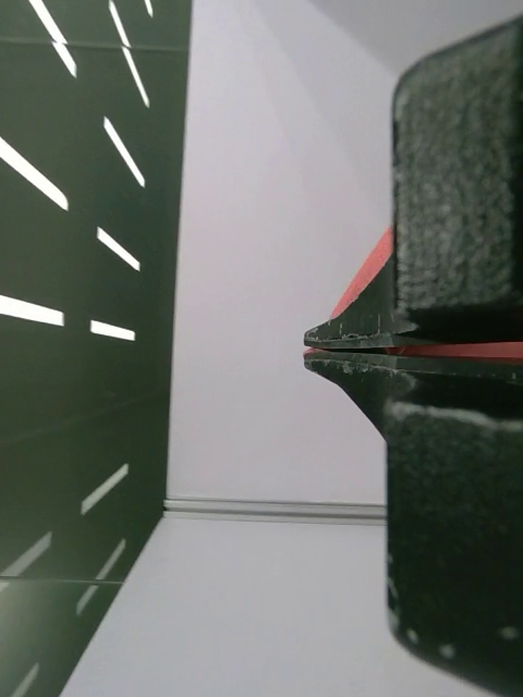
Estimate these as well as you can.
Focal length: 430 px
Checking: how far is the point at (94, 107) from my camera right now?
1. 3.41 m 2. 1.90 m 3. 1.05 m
3
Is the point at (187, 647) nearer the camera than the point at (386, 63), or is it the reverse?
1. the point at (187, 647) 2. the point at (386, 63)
1
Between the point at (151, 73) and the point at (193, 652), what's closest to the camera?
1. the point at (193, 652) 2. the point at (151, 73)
1
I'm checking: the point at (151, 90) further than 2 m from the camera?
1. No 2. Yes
1
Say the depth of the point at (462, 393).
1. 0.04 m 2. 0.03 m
1
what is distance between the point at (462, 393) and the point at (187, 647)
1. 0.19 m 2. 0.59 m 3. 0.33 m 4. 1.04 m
2
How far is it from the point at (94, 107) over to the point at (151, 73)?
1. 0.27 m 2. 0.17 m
2
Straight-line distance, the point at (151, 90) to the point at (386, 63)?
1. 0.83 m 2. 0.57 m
2
